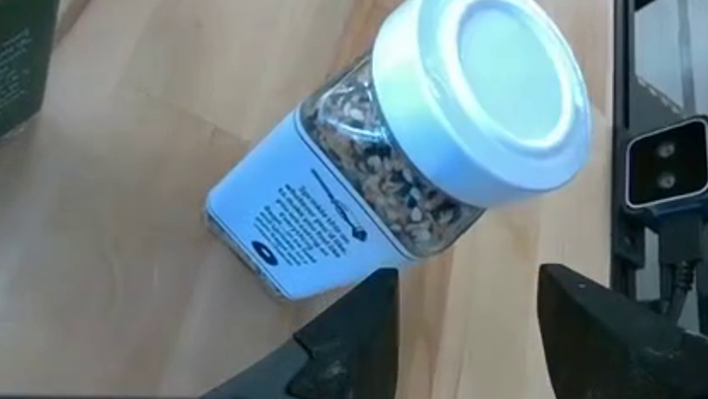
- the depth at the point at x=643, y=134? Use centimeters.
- The point at x=643, y=134 sits about 27.8 cm away.
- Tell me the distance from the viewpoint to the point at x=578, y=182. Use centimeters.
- Close to 27.2 cm.
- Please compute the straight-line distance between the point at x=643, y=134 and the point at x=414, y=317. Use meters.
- About 0.170 m.
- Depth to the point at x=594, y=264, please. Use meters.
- The camera is 0.261 m from the point at x=594, y=264.
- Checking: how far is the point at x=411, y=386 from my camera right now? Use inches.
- Depth: 7.6 in.
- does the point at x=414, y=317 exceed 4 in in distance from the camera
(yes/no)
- Yes
